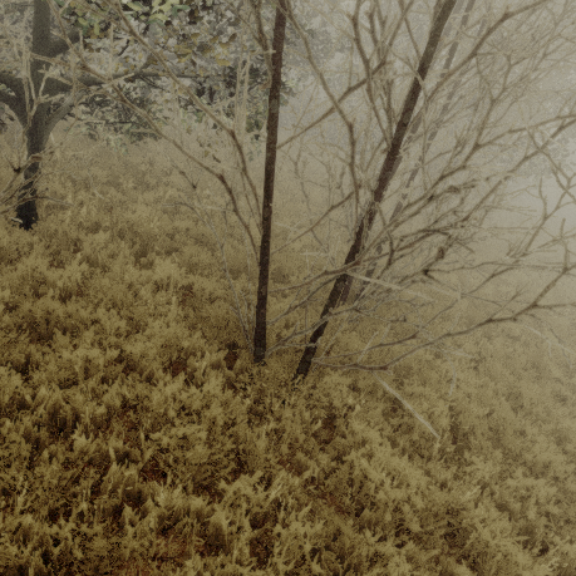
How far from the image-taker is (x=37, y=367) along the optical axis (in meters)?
4.74

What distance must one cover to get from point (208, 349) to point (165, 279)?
1661 millimetres

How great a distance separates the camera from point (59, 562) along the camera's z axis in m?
3.50

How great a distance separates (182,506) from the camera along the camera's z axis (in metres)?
3.99

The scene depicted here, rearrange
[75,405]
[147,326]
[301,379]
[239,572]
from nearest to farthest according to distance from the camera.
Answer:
[239,572] < [75,405] < [301,379] < [147,326]

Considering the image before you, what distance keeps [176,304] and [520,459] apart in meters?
5.26

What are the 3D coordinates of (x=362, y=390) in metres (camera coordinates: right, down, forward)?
(1.03, 1.40, 5.86)

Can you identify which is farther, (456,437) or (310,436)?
(456,437)

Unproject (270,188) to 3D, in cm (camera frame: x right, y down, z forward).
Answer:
(-19, -106, 413)

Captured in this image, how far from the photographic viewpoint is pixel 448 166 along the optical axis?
350 centimetres

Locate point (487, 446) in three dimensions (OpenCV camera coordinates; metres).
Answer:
(2.67, 2.08, 5.73)

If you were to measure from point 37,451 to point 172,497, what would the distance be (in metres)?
1.47

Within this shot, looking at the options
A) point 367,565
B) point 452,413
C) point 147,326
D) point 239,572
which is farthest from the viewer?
point 452,413

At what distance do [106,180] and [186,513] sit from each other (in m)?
7.94

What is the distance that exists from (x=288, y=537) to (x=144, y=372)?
238 cm

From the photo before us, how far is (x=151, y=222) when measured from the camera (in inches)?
300

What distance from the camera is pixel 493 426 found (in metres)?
5.84

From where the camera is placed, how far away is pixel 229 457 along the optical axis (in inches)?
170

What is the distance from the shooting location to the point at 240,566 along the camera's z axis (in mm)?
3775

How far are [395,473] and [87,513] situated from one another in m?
3.03

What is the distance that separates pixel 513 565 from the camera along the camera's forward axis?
4.20 m

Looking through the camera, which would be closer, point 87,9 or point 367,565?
point 87,9

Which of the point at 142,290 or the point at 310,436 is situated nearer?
the point at 310,436
